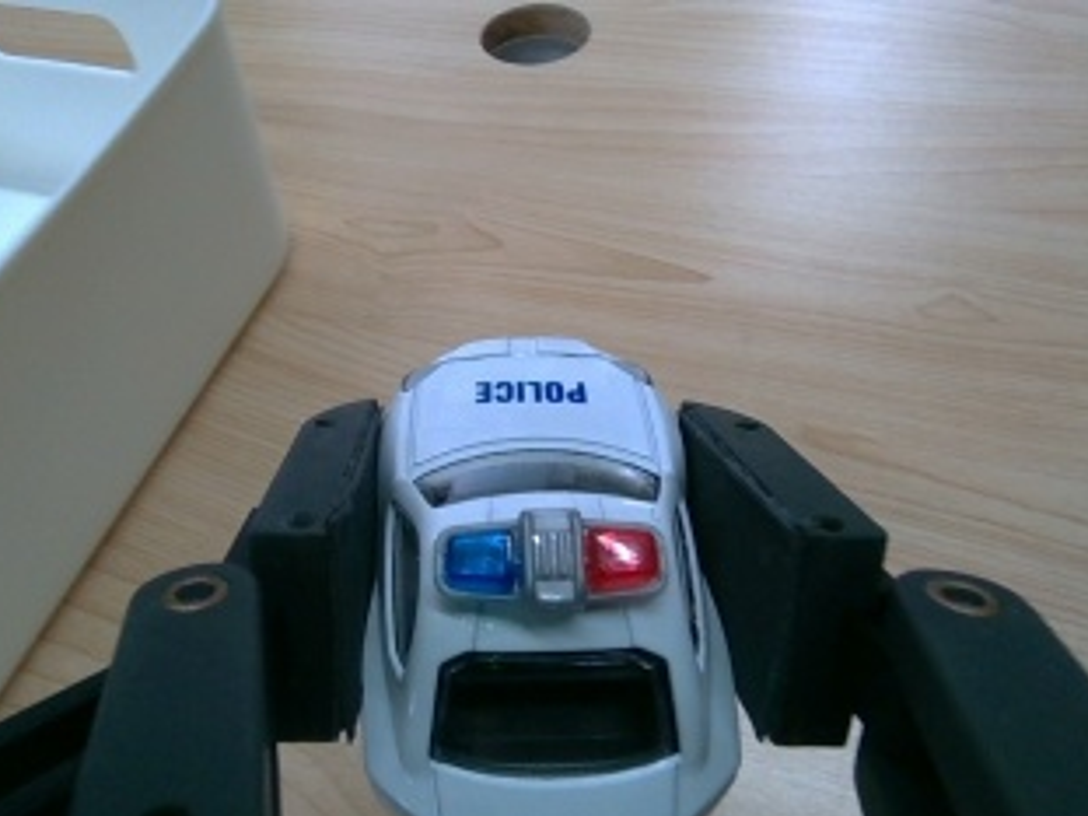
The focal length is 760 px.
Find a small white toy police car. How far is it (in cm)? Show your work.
Position in the image: (550, 719)
Edges: (379, 590), (704, 590)
Size in pixels = 704 - 379 = 325 px
True size ≈ 3.6 cm
Depth = focal length · true size / size in pixels = 760 · 3.6 / 325 = 8.4 cm
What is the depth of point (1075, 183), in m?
0.25
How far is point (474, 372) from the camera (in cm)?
9.5
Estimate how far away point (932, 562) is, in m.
0.19
